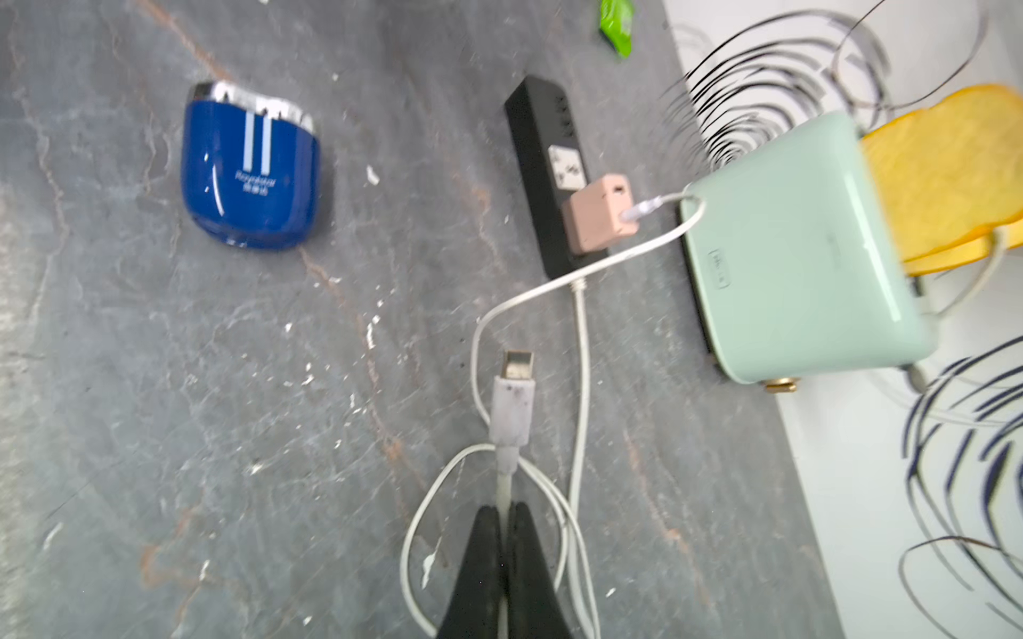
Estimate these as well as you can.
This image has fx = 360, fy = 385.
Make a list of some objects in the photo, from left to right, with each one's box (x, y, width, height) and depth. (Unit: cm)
- blue electric shaver: [181, 81, 138, 168], 16.3 cm
- black power strip: [505, 76, 102, 203], 28.9 cm
- pink charger: [562, 174, 77, 81], 25.3 cm
- green plastic object: [685, 112, 252, 271], 32.9 cm

